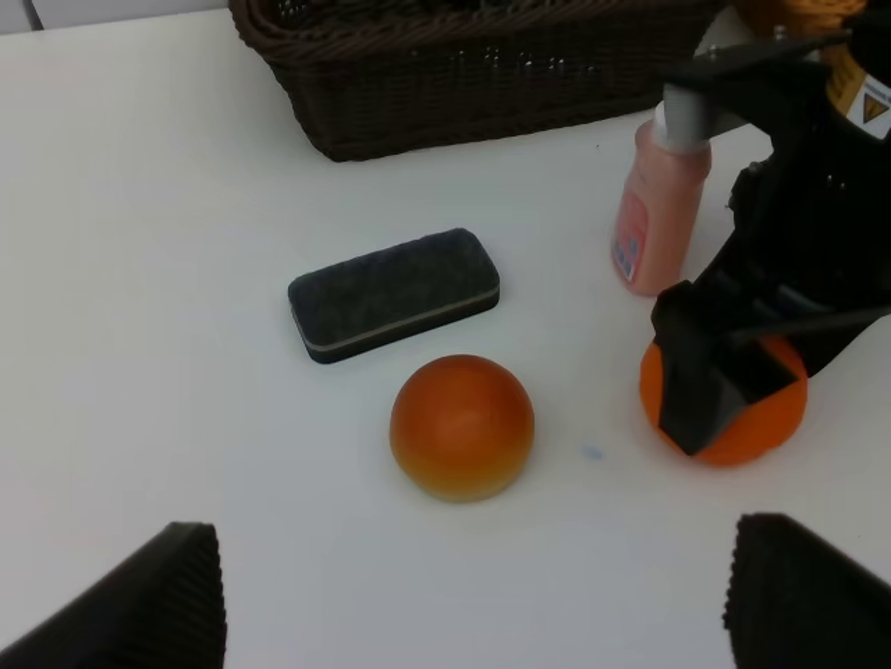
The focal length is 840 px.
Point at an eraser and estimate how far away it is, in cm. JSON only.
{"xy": [394, 293], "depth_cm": 45.7}
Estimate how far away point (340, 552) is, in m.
0.385
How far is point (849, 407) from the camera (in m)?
0.440
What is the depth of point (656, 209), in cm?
42.5
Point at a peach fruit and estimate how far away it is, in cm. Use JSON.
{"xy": [461, 425], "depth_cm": 37.6}
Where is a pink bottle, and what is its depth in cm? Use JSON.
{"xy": [659, 209], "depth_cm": 42.4}
